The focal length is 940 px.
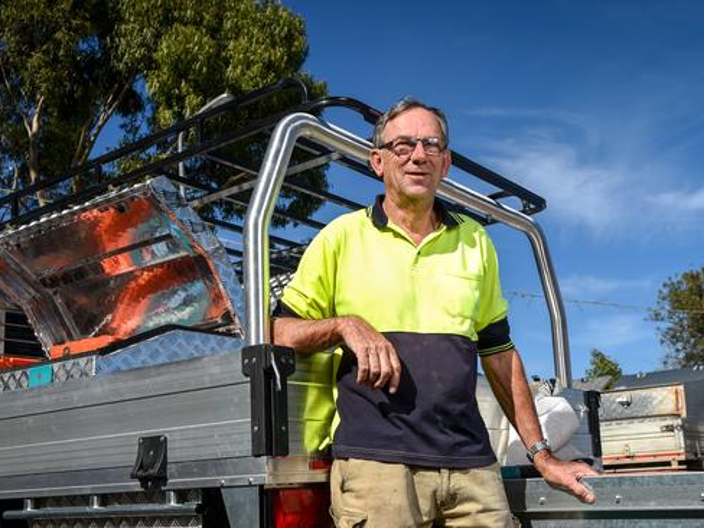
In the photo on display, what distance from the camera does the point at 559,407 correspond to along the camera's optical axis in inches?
132

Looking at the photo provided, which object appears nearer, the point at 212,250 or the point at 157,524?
the point at 157,524

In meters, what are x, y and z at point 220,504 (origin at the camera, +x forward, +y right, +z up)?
(2.56, -0.36, -0.65)

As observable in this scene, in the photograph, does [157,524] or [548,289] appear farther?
[548,289]

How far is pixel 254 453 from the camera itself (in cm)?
234

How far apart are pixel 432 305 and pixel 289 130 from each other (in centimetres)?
68

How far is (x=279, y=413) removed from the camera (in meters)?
2.34

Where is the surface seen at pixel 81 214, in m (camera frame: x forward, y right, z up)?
(4.06, -1.16, 0.21)

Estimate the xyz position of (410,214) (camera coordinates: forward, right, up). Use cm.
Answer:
(262, 16, 14)

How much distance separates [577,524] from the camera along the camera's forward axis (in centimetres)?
226

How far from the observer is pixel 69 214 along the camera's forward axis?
4.09 metres

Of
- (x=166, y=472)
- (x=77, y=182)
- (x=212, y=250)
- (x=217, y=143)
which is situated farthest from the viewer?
(x=77, y=182)

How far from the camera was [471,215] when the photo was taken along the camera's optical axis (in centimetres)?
400

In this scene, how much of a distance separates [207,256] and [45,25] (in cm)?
1274

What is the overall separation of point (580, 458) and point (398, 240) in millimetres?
1294

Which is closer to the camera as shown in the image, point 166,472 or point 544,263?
point 166,472

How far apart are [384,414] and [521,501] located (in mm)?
457

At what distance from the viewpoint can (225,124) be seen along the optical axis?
12.9 m

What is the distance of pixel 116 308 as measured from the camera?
4470 millimetres

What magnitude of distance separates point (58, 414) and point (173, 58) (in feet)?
38.7

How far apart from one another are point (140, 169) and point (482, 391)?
161 centimetres

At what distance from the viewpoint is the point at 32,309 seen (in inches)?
189

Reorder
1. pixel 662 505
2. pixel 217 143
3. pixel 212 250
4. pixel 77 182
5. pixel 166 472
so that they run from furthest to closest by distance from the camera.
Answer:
1. pixel 77 182
2. pixel 212 250
3. pixel 217 143
4. pixel 166 472
5. pixel 662 505
